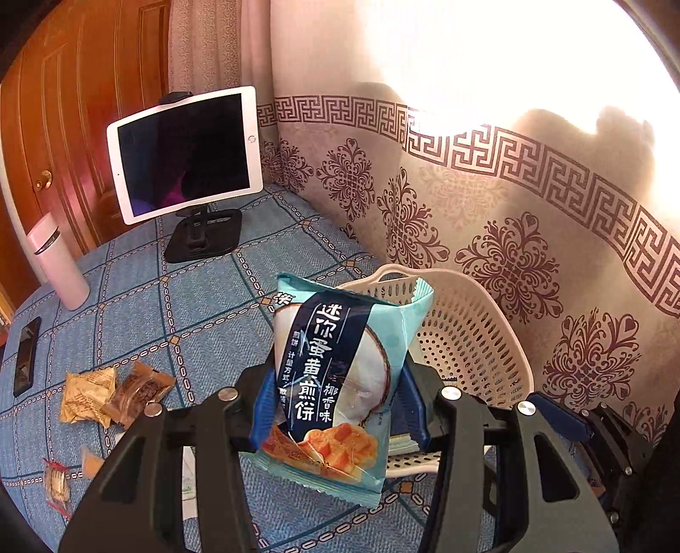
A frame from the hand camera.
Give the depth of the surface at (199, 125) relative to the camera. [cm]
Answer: Roughly 28.1 centimeters from the viewpoint.
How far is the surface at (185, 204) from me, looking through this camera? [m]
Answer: Approximately 0.333 meters.
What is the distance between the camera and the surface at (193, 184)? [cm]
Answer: It's 32.2 centimeters away.
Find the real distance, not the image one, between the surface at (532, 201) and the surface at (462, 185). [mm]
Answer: About 72 millimeters, straight-line.
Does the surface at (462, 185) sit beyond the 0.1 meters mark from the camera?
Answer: yes
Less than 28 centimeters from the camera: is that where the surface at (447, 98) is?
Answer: yes
